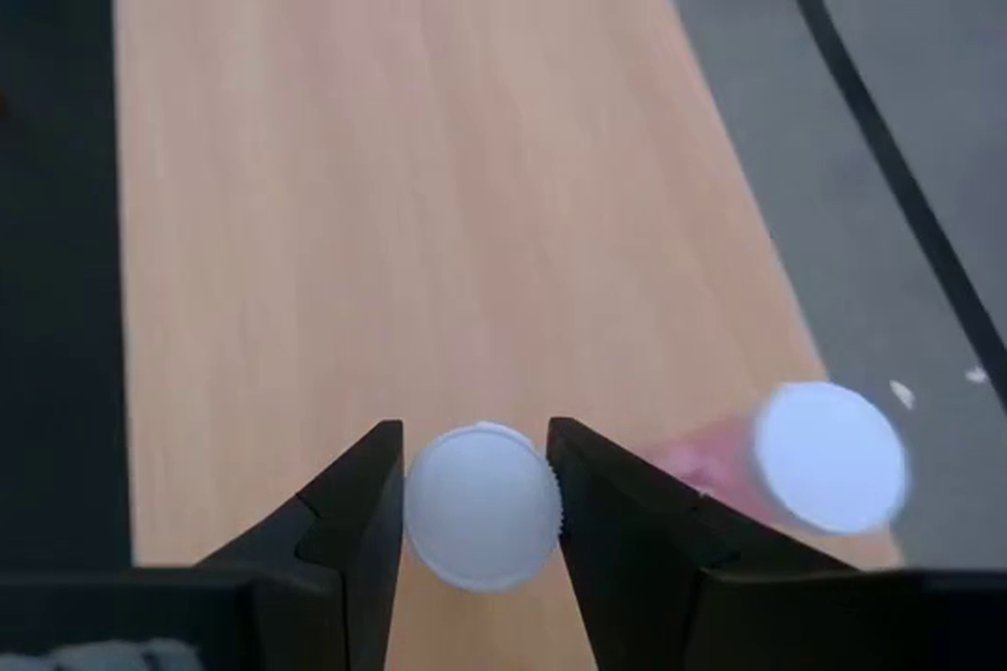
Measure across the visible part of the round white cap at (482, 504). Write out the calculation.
Physical size ~ 2.6 cm
Edges: (482, 422), (482, 591)
Size in the image = 591 - 422 = 169 px
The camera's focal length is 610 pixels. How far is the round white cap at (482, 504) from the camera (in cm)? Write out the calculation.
Distance from the camera = focal length * physical size / size in the image = 610 * 2.6 / 169 = 9.4 cm
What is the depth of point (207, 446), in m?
0.161
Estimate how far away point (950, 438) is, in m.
1.209
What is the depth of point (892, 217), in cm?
137.1
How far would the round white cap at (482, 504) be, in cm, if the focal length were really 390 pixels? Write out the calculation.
Distance from the camera = focal length * physical size / size in the image = 390 * 2.6 / 169 = 6.0 cm
